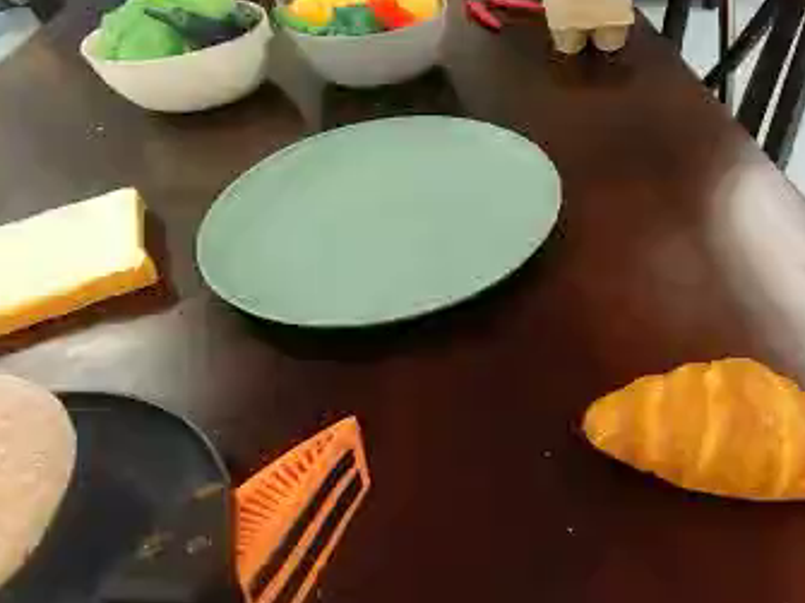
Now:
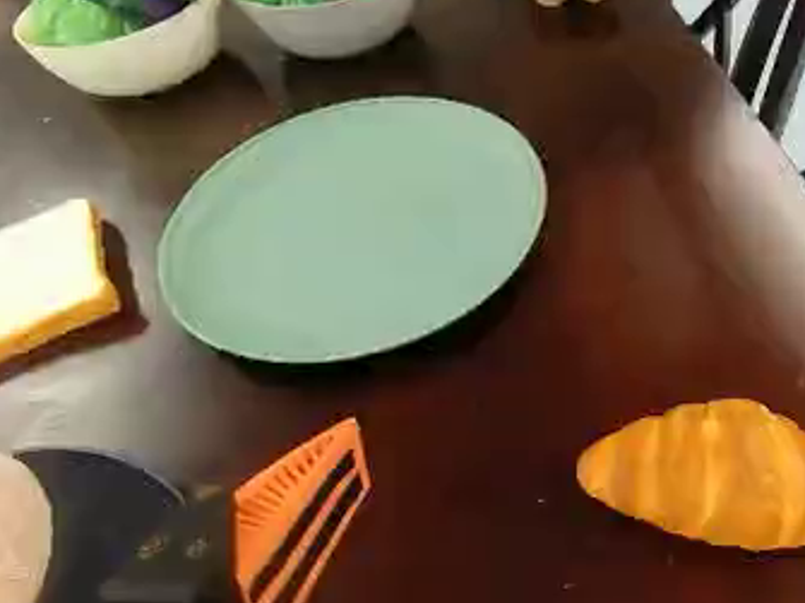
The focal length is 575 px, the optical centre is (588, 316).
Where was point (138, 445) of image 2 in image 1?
[168, 392]
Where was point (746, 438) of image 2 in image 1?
[746, 384]
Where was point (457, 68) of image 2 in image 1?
[482, 101]
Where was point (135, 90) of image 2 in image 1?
[185, 106]
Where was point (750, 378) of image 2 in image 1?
[751, 351]
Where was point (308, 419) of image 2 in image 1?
[327, 380]
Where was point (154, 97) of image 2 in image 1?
[202, 114]
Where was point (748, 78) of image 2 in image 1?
[751, 120]
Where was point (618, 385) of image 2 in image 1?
[625, 359]
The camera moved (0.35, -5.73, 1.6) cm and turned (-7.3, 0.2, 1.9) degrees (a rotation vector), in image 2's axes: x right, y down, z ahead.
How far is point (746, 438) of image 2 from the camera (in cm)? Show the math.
Match in image 1: (746, 384)
Lens distortion: small
Without the rotation = (746, 384) rotated by (7.3, -0.2, -1.9) degrees = (744, 305)
Disparity in y = 305 − 438 = -133 px
Pixels from centre = 305 − 316 = -11 px
Depth = (focal length × move down − pixels from centre × move ahead) / disparity = (575 × (-5.73) − (-11) × 1.6) / (-133) = (-3294.75 − (-17.6)) / (-133) = -3277.15 / (-133) = 24.6 cm
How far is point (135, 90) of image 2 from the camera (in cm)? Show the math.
Match in image 1: (185, 106)
Lens distortion: small
Without the rotation = (185, 106) rotated by (7.3, -0.2, -1.9) degrees = (151, 32)
Disparity in y = 32 − 90 = -58 px
Pixels from centre = 32 − 316 = -284 px
Depth = (focal length × move down − pixels from centre × move ahead) / disparity = (575 × (-5.73) − (-284) × 1.6) / (-58) = (-3294.75 − (-454.4)) / (-58) = -2840.35 / (-58) = 49.0 cm
